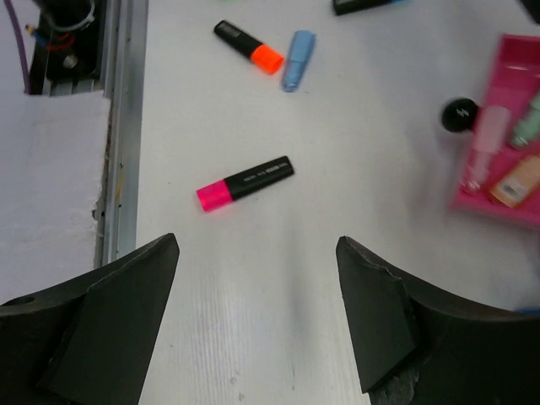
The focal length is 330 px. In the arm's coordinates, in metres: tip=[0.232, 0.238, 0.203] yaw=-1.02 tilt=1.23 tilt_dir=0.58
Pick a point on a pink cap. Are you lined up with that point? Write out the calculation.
Pink cap: pixel (214, 196)
Where the gripper would land, going straight down: (275, 288)
Error right in the picture ≈ -0.063 m
Error up in the picture ≈ 0.092 m
Picture right, in the arm's axes = (cos(yaw), sin(yaw)) = (cos(-1.02), sin(-1.02)) = (0.523, -0.852)
Picture up, in the arm's axes = (-sin(yaw), cos(yaw)) = (0.852, 0.523)
Move = error right · picture right + error up · picture up = -0.063 · (0.523, -0.852) + 0.092 · (0.852, 0.523) = (0.045, 0.102) m
New position = tip + move = (0.232, 0.238) + (0.045, 0.102) = (0.277, 0.340) m
Distance to move = √(0.045² + 0.102²) = 0.111 m
Lined up (within 0.02 m)? 0.111 ≥ 0.02, so no
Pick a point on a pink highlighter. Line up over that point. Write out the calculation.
Pink highlighter: pixel (492, 130)
Where the gripper would land, going straight down: (275, 288)
Error right in the picture ≈ 0.184 m
Error up in the picture ≈ 0.120 m
Picture right, in the arm's axes = (cos(yaw), sin(yaw)) = (cos(-1.02), sin(-1.02)) = (0.523, -0.852)
Picture up, in the arm's axes = (-sin(yaw), cos(yaw)) = (0.852, 0.523)
Move = error right · picture right + error up · picture up = 0.184 · (0.523, -0.852) + 0.120 · (0.852, 0.523) = (0.198, -0.094) m
New position = tip + move = (0.232, 0.238) + (0.198, -0.094) = (0.430, 0.144) m
Distance to move = √(0.198² + (-0.094)²) = 0.219 m
Already lined up (within 0.02 m)? 0.219 ≥ 0.02, so no
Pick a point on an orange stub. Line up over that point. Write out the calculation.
Orange stub: pixel (265, 56)
Where the gripper would land, going straight down: (275, 288)
Error right in the picture ≈ -0.013 m
Error up in the picture ≈ 0.270 m
Picture right, in the arm's axes = (cos(yaw), sin(yaw)) = (cos(-1.02), sin(-1.02)) = (0.523, -0.852)
Picture up, in the arm's axes = (-sin(yaw), cos(yaw)) = (0.852, 0.523)
Move = error right · picture right + error up · picture up = -0.013 · (0.523, -0.852) + 0.270 · (0.852, 0.523) = (0.223, 0.152) m
New position = tip + move = (0.232, 0.238) + (0.223, 0.152) = (0.455, 0.390) m
Distance to move = √(0.223² + 0.152²) = 0.270 m
Already lined up (within 0.02 m)? 0.270 ≥ 0.02, so no
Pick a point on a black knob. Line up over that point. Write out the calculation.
Black knob: pixel (458, 116)
Where the gripper would land, going straight down: (275, 288)
Error right in the picture ≈ 0.161 m
Error up in the picture ≈ 0.137 m
Picture right, in the arm's axes = (cos(yaw), sin(yaw)) = (cos(-1.02), sin(-1.02)) = (0.523, -0.852)
Picture up, in the arm's axes = (-sin(yaw), cos(yaw)) = (0.852, 0.523)
Move = error right · picture right + error up · picture up = 0.161 · (0.523, -0.852) + 0.137 · (0.852, 0.523) = (0.201, -0.066) m
New position = tip + move = (0.232, 0.238) + (0.201, -0.066) = (0.433, 0.172) m
Distance to move = √(0.201² + (-0.066)²) = 0.212 m
Already lined up (within 0.02 m)? 0.212 ≥ 0.02, so no
